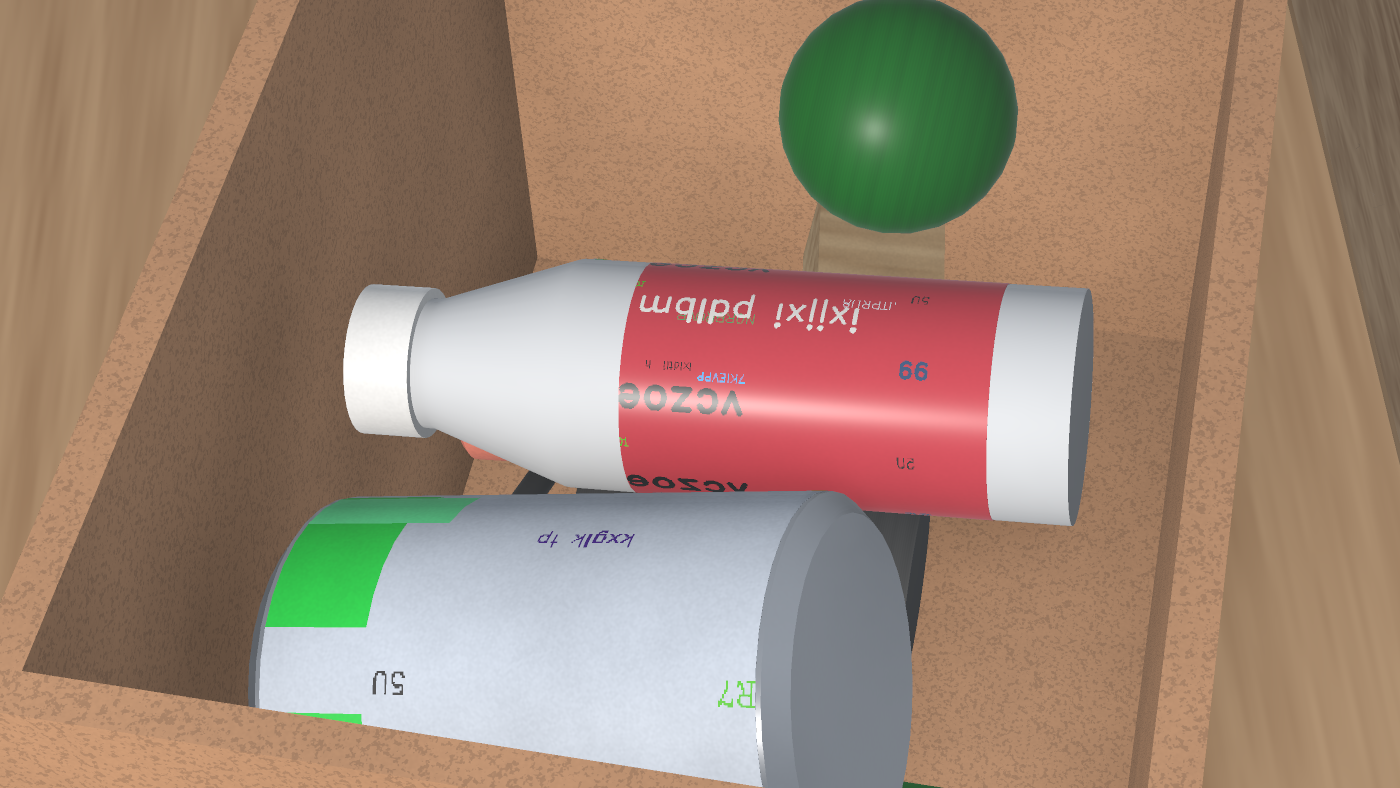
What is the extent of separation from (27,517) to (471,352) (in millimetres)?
257

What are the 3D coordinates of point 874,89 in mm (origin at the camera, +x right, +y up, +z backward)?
(40, 70, -646)

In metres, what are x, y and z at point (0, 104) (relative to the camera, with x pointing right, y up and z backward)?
(-0.212, 0.088, -0.856)

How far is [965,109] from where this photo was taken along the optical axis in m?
0.648

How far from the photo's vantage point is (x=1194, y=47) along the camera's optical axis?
27.19 inches

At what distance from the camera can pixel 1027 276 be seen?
76.9 cm

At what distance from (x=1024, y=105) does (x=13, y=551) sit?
0.955 feet

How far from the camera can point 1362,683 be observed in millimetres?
710

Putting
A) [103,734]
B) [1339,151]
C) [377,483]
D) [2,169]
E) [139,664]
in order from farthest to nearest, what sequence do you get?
[1339,151], [2,169], [377,483], [139,664], [103,734]

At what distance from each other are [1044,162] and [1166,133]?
0.034 m

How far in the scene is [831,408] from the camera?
1.718ft

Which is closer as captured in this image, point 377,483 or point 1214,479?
point 1214,479

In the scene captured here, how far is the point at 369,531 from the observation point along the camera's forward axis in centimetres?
53.9

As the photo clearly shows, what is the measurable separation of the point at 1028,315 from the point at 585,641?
10.2cm

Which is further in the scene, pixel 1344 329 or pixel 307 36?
pixel 1344 329

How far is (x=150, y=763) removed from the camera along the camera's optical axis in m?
0.463

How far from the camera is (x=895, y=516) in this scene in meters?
0.669
